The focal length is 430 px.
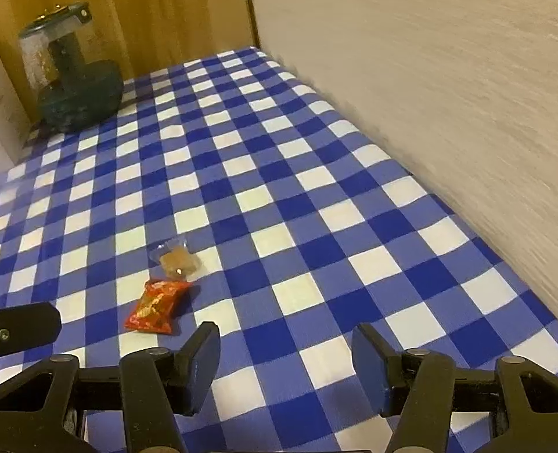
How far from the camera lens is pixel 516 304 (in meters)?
0.234

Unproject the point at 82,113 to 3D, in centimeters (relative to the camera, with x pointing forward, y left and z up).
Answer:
(51.4, 25.7, 14.7)

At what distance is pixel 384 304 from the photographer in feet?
0.843

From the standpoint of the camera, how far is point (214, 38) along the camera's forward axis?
63.8 centimetres

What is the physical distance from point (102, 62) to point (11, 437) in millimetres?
553

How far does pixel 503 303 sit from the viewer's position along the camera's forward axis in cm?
23.7

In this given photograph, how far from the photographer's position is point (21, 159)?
1.694 feet

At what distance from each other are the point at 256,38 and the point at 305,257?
0.491 meters

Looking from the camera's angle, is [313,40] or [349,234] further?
[313,40]

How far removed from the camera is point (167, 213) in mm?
364

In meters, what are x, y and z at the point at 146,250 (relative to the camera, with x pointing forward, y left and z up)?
(0.334, 0.105, -0.019)

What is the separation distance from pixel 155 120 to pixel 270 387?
0.383 metres

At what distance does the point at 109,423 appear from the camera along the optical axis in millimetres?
215

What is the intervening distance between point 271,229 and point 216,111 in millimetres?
231

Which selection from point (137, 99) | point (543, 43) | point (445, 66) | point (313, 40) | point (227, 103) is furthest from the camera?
point (137, 99)

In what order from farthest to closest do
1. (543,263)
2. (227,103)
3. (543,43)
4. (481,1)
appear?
(227,103), (543,263), (481,1), (543,43)

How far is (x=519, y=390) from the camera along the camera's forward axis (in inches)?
2.79

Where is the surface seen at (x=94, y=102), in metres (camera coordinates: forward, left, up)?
(0.513, 0.240, 0.161)

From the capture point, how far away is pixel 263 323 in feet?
0.863

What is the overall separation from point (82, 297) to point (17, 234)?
149mm

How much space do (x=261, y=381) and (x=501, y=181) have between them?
0.619 ft

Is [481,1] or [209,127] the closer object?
[481,1]
